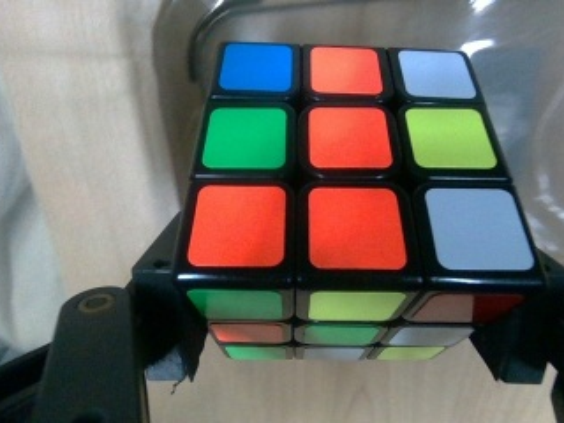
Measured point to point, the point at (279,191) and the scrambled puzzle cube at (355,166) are 1.5cm apart.
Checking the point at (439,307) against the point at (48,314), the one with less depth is the point at (439,307).
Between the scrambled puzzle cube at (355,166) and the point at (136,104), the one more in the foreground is the scrambled puzzle cube at (355,166).
